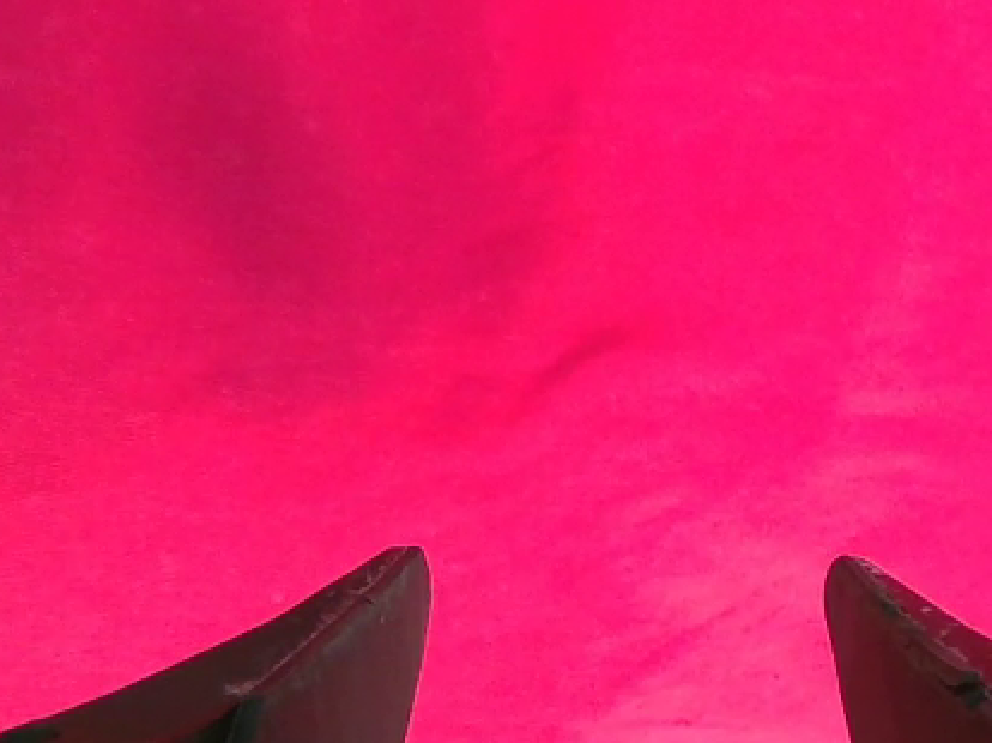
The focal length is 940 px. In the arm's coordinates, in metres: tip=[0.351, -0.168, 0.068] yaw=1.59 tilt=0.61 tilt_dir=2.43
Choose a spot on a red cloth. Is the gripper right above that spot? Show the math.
Red cloth: at (631, 245)
Where the gripper would land: (520, 453)
Gap right in the picture: about 0.024 m
Gap up in the picture: about 0.042 m
Picture right, in the arm's axes = (cos(yaw), sin(yaw)) = (cos(1.59), sin(1.59)) = (-0.019, 1.000)
Picture up, in the arm's axes = (-sin(yaw), cos(yaw)) = (-1.000, -0.019)
Move = gap right * picture right + gap up * picture up = 0.024 * (-0.019, 1.000) + 0.042 * (-1.000, -0.019) = (-0.042, 0.023) m
Goal = tip + move = (0.351, -0.168) + (-0.042, 0.023) = (0.309, -0.145) m
Length of the move = sqrt((-0.042)^2 + 0.023^2) = 0.048 m
Lined up (within 0.02 m)? 0.048 >= 0.02, so no
